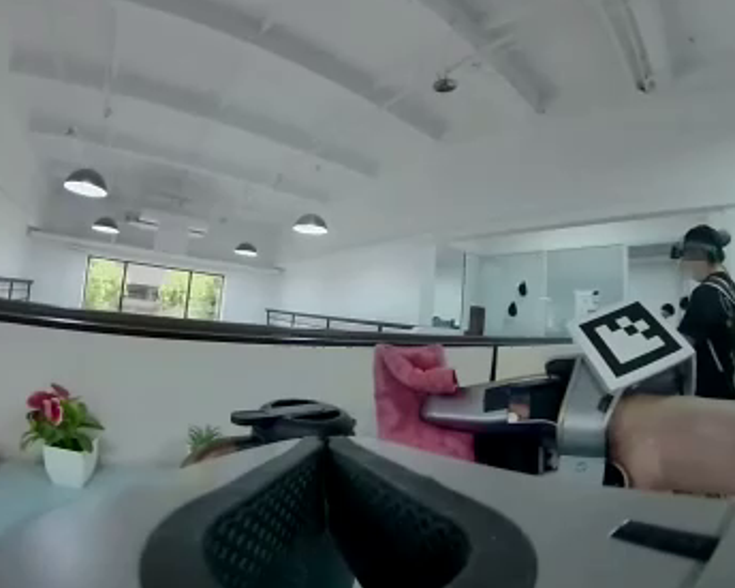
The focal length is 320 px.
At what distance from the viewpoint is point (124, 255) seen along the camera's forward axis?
461.5cm

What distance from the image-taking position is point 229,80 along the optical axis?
3.106 meters

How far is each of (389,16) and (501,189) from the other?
2.320 m

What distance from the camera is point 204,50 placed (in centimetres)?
259.1

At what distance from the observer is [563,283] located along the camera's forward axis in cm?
464.3

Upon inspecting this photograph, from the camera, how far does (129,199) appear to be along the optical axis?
473.4 cm

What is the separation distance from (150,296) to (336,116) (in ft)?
13.883

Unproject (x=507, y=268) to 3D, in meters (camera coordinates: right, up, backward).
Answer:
(2.366, 0.417, -5.336)

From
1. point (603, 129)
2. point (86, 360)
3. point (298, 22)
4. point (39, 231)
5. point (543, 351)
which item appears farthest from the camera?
point (39, 231)

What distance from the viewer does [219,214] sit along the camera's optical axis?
217.93 inches

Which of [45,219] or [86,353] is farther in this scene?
[45,219]

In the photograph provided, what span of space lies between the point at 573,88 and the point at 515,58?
0.786 metres

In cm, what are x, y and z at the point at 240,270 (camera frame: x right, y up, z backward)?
(-235.6, 43.4, -567.5)

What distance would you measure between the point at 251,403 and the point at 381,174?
5191mm

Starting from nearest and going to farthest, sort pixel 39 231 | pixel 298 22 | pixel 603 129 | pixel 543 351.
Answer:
1. pixel 543 351
2. pixel 298 22
3. pixel 603 129
4. pixel 39 231

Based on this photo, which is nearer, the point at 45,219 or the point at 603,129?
the point at 603,129

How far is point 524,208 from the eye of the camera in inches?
139.89

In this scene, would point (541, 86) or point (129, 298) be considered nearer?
point (541, 86)

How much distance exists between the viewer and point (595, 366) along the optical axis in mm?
180

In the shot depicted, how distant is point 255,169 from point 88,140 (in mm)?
2678

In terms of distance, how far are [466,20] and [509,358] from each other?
273.5cm

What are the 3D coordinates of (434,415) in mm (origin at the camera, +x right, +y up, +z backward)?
(54, -95, -247)

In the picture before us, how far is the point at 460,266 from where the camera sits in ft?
18.422
